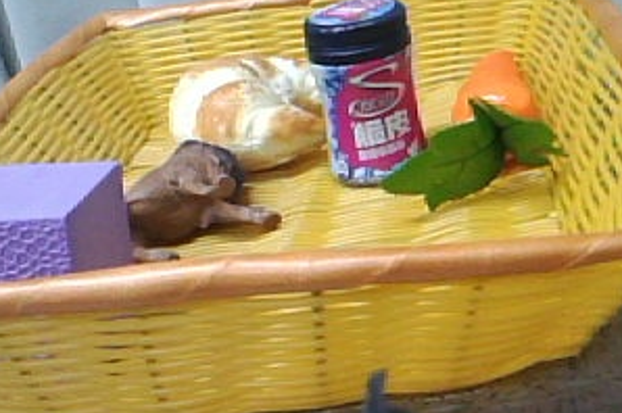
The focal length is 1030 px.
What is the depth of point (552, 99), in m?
0.49
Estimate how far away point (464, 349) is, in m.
0.28
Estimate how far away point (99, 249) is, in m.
0.33
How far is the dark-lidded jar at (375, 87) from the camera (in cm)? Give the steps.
Actual size ≈ 4.2 cm
Endpoints: (323, 98), (413, 80)
Size in pixels = √((413 − 323)² + (98 − 80)²) = 92 px
Distance from the camera = focal length × actual size / size in pixels = 1030 × 4.2 / 92 = 47.0 cm
